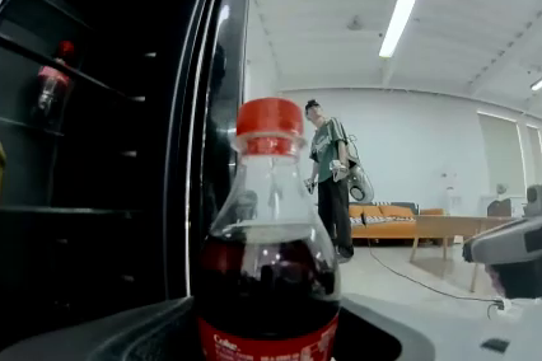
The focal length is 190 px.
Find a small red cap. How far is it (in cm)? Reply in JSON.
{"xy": [265, 115], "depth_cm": 9.9}
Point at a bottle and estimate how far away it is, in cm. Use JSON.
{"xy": [269, 281], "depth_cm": 8.3}
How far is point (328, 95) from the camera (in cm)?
306.8
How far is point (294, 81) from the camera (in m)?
3.135
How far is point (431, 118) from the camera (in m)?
2.581
